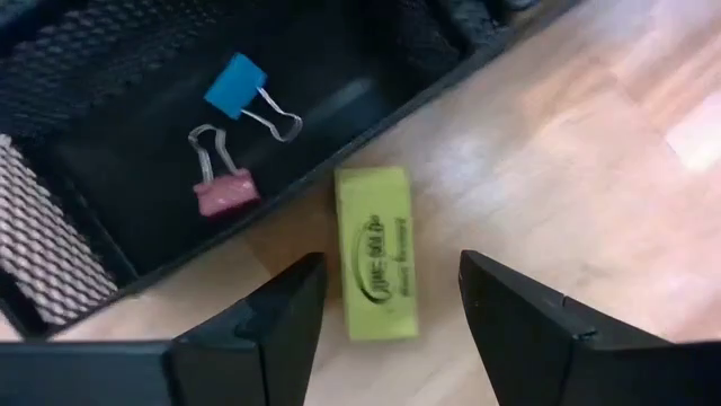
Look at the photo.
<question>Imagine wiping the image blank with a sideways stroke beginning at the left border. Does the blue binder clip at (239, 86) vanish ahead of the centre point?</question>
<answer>Yes</answer>
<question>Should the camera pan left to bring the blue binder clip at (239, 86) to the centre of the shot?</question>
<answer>Yes</answer>
